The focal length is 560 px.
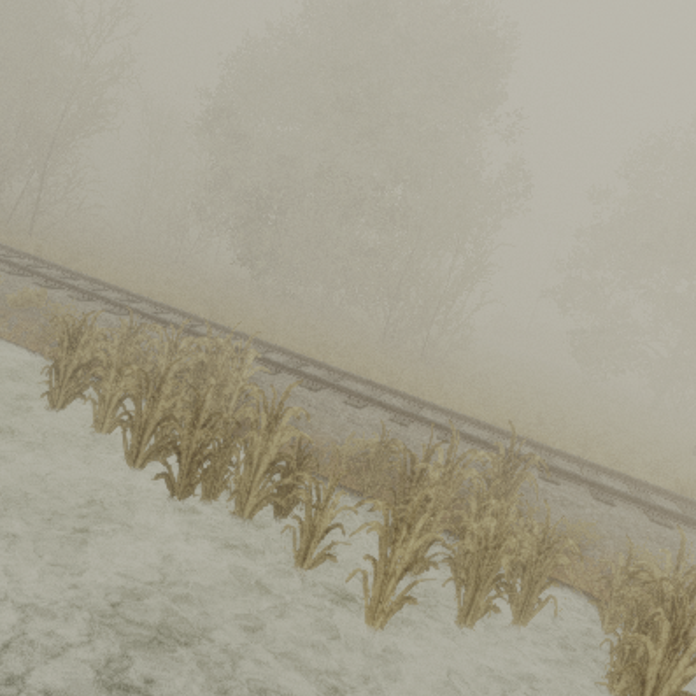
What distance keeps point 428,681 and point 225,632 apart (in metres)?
2.07

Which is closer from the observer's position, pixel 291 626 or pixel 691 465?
pixel 291 626

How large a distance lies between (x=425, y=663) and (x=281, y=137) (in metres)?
26.2

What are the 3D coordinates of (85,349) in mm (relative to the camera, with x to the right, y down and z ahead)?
(-3959, 14, 8568)

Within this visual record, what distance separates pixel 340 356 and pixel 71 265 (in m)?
9.10

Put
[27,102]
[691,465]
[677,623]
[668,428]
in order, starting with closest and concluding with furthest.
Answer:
[677,623]
[691,465]
[27,102]
[668,428]

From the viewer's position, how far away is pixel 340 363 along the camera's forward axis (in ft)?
55.8

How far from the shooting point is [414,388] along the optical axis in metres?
16.4

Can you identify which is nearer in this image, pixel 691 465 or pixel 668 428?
pixel 691 465

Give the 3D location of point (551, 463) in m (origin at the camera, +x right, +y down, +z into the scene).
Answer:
(3.92, 2.20, 10.73)

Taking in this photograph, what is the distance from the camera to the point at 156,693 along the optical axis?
4564 mm

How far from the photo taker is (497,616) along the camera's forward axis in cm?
711

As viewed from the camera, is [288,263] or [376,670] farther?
[288,263]

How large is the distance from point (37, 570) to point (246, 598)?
6.72ft

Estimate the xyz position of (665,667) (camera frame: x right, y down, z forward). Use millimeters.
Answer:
(2841, 2841, 5019)

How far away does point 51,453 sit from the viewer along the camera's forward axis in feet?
25.7

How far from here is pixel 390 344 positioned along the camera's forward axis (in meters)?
22.8

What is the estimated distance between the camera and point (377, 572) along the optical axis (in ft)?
19.1

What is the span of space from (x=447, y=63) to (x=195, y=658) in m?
24.1

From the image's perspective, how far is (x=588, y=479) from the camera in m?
10.5

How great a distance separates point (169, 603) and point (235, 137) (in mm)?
22446

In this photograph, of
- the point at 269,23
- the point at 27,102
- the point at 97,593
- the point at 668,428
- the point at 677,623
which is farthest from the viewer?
the point at 269,23

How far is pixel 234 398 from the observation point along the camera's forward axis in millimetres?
9600
